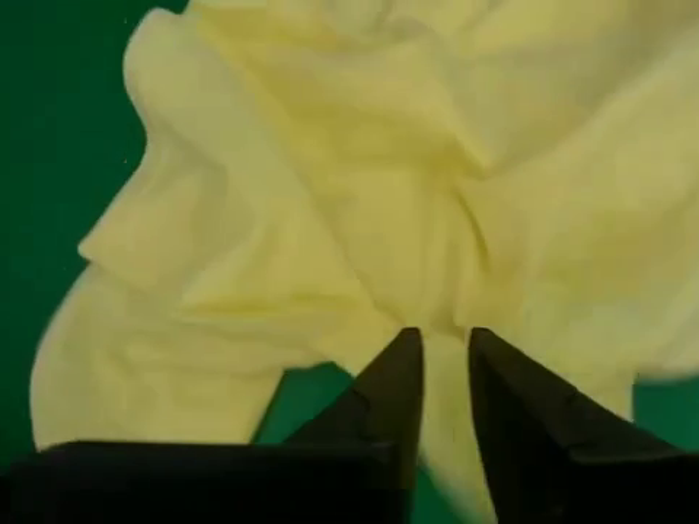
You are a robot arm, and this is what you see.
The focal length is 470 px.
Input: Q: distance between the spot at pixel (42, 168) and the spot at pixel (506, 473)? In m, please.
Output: 0.28 m
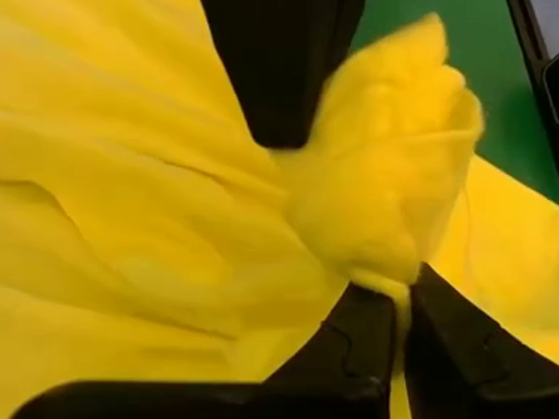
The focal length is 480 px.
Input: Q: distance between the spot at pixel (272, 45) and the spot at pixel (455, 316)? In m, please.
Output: 0.06 m
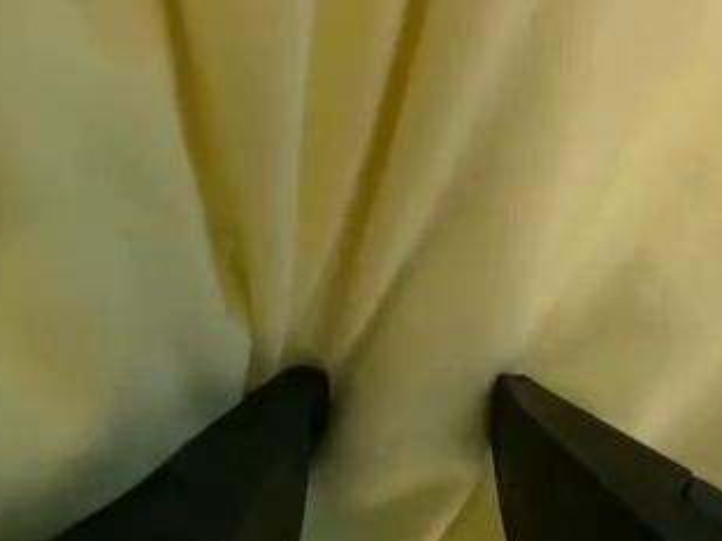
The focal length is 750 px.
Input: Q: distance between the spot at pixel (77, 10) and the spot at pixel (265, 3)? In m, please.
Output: 0.02 m
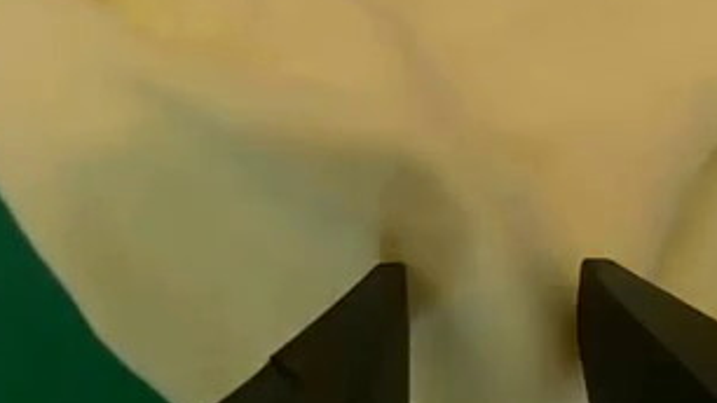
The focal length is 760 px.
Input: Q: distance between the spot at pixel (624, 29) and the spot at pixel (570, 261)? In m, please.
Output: 0.04 m
